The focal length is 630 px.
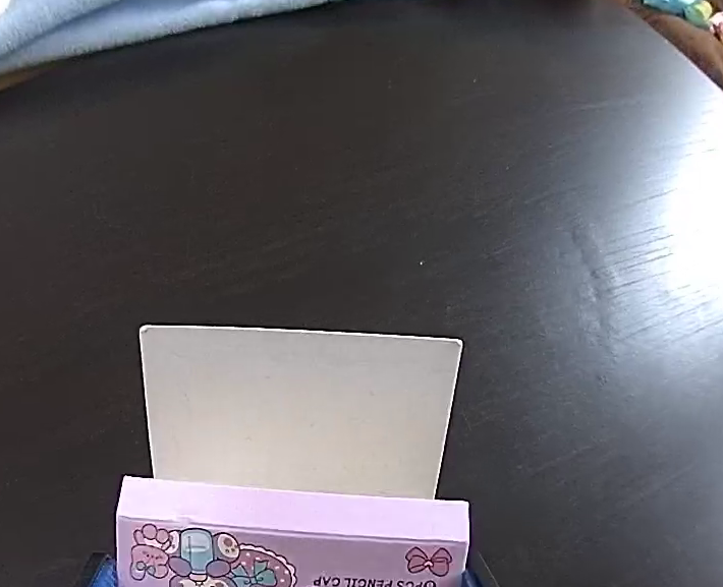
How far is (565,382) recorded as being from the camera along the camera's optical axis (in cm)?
18.3

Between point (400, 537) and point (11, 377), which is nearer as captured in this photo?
point (400, 537)

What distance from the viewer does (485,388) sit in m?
0.178

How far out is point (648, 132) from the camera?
270mm

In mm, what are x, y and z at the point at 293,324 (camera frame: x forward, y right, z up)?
(183, -20, -9)

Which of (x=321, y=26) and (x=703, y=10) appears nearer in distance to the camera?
(x=321, y=26)

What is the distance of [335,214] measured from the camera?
0.689 feet

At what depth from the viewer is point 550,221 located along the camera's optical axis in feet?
0.728

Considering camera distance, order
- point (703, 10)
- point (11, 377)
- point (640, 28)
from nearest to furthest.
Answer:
point (11, 377), point (640, 28), point (703, 10)

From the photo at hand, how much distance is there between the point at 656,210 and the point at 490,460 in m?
0.139

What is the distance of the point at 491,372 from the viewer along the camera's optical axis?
18.1 cm

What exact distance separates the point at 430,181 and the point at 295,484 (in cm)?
13.4

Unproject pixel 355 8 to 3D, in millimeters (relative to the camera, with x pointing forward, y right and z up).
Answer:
(298, 1, 147)

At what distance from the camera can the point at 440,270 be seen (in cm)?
20.1

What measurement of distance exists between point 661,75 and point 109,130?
28.0 centimetres

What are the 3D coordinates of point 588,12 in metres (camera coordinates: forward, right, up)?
(0.337, 0.139, 0.175)

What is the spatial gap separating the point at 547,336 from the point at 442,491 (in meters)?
0.064

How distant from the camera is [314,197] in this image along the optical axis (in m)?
0.214

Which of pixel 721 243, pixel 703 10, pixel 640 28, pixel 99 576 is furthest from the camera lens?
pixel 703 10

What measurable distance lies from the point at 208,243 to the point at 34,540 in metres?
0.105

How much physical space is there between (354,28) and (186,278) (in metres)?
0.165

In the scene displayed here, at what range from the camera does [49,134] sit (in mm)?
224

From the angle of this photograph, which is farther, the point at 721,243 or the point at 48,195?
the point at 721,243
